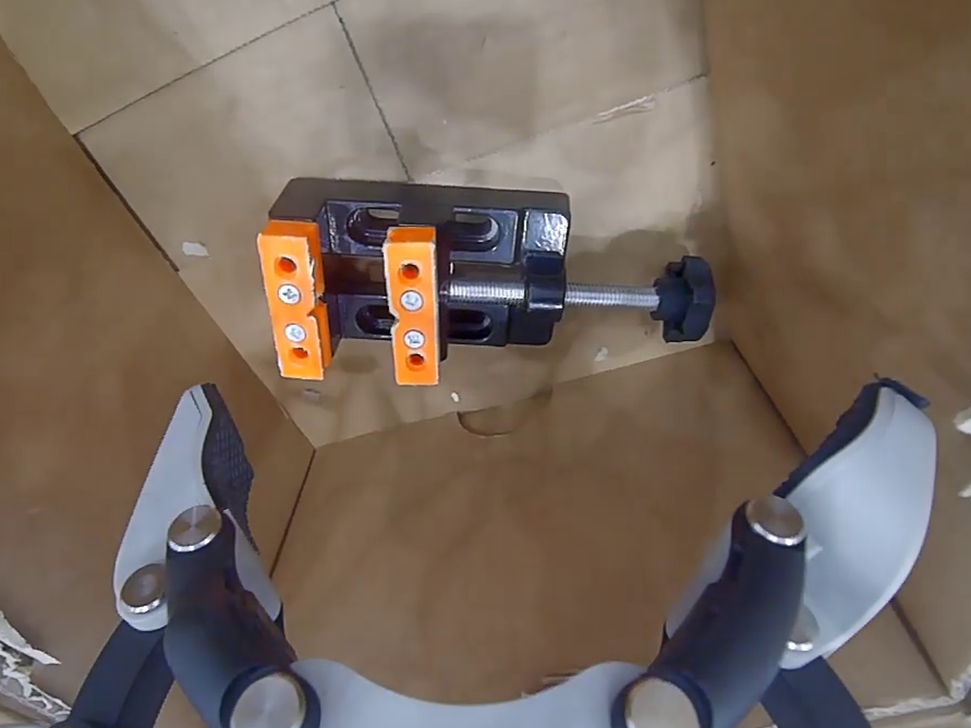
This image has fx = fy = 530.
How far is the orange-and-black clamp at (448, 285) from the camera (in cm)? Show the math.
Actual span ≈ 15.6 cm
Endpoints: (263, 275), (715, 300)
Span in the image = √((715 − 263)² + (300 − 275)²) = 453 px
Depth = focal length × actual span / span in the image = 530 × 15.6 / 453 = 18.3 cm
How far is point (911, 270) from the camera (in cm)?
9.8
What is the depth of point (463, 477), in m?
0.231
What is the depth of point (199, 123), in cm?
19.2
